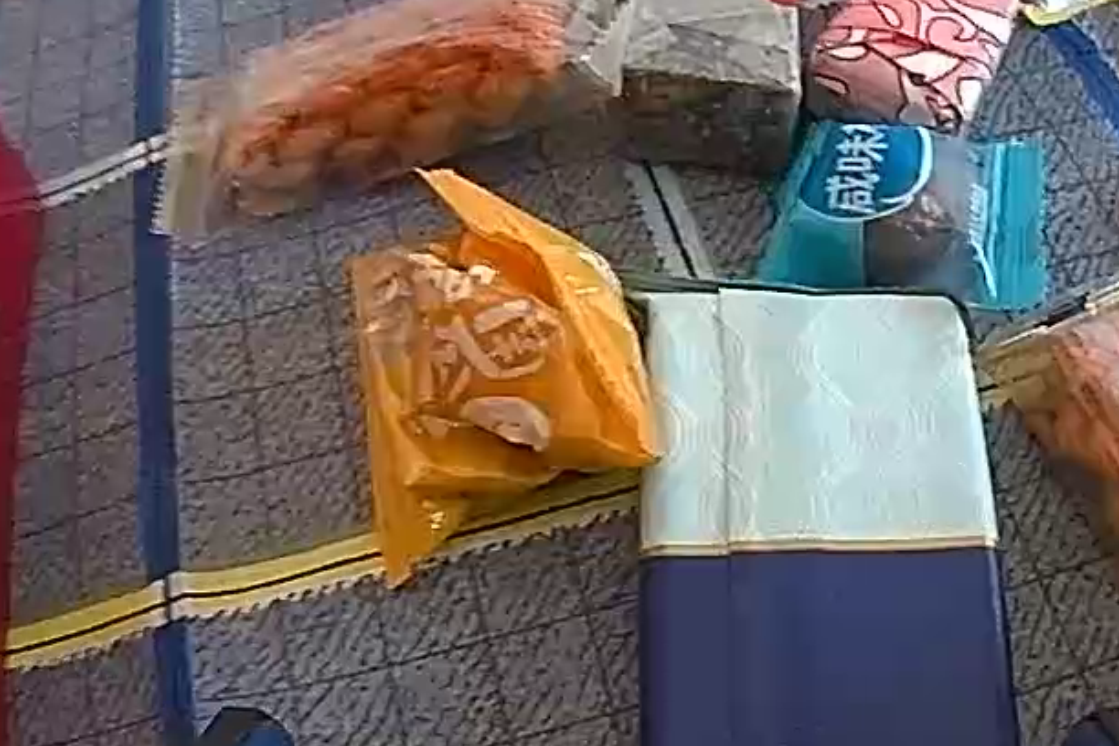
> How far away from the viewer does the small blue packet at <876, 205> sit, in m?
0.186 m
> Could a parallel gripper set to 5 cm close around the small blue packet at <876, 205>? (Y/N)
Y
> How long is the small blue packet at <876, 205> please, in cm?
4.6 cm
